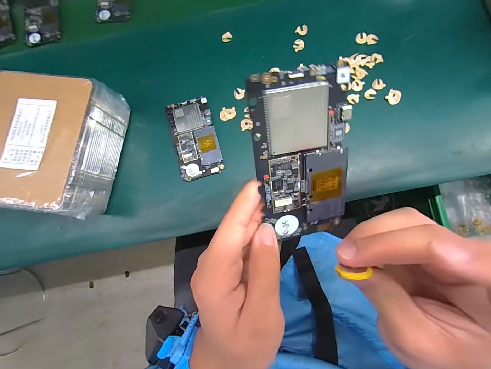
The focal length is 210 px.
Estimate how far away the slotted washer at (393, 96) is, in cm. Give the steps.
Edges: (398, 90), (389, 104)
Actual span: about 2.5 cm
Apparent span = sqrt((398 - 389)^2 + (104 - 90)^2) = 17 px
Distance from the camera = focal length * actual span / apparent span = 210 * 2.5 / 17 = 30.9 cm
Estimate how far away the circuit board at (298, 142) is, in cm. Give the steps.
Edges: (297, 68), (317, 229)
Actual span: about 11.6 cm
Apparent span = sqrt((317 - 297)^2 + (229 - 68)^2) = 162 px
Distance from the camera = focal length * actual span / apparent span = 210 * 11.6 / 162 = 15.0 cm
